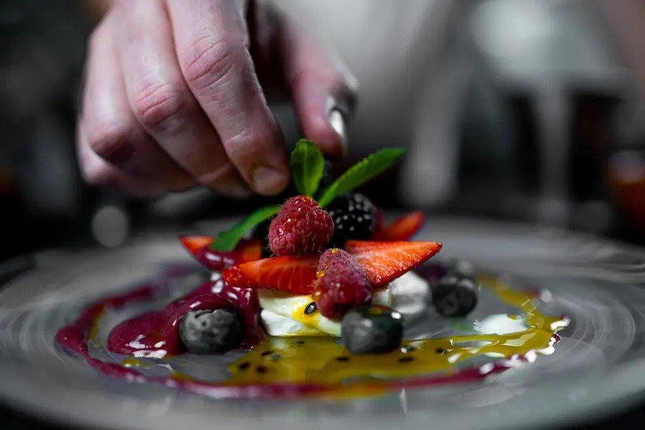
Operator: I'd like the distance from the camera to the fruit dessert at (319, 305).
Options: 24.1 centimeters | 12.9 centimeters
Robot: 24.1 centimeters
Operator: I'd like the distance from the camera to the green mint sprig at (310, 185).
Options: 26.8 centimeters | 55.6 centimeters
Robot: 26.8 centimeters
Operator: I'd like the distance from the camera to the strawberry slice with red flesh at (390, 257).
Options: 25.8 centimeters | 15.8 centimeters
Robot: 25.8 centimeters
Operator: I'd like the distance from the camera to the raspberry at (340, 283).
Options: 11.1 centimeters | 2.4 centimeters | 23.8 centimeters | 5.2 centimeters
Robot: 23.8 centimeters
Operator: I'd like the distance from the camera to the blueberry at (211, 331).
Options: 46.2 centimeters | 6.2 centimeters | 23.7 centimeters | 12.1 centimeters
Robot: 23.7 centimeters
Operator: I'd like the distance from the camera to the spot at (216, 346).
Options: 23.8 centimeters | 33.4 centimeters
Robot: 23.8 centimeters
